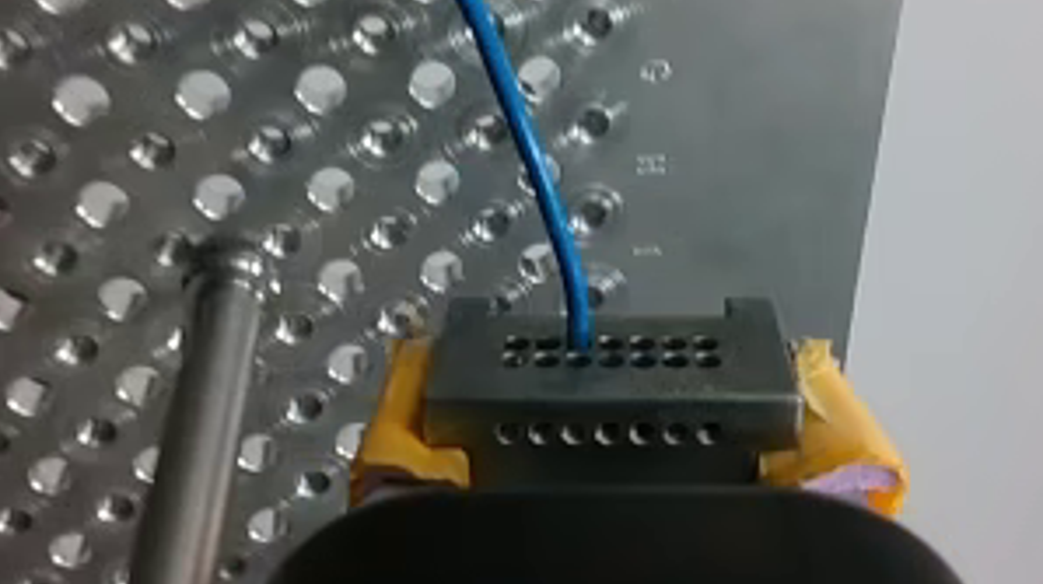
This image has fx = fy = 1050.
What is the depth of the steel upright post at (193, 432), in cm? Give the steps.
Physical size ≈ 1.0 cm
Edges: (167, 427), (235, 441)
Apparent size = √((235 - 167)² + (441 - 427)²) = 69 px
Depth = focal length · physical size / apparent size = 1050 · 1.0 / 69 = 15.2 cm
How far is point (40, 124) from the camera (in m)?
0.18
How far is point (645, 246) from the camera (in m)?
0.22
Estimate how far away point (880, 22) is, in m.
0.21
